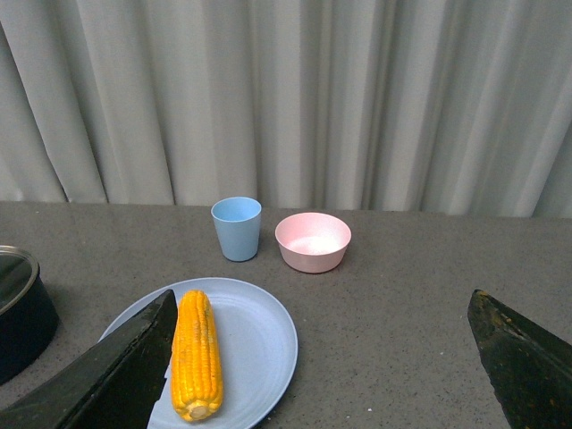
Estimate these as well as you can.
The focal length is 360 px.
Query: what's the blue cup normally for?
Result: It's normally used for holding drinks.
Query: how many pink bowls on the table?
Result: Just one
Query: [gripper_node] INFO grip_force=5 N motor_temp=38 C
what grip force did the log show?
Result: 5 N
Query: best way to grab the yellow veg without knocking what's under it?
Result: Close the jaws gently across its narrow middle and lift straight up.
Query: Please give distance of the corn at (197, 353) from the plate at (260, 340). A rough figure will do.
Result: 91 millimetres
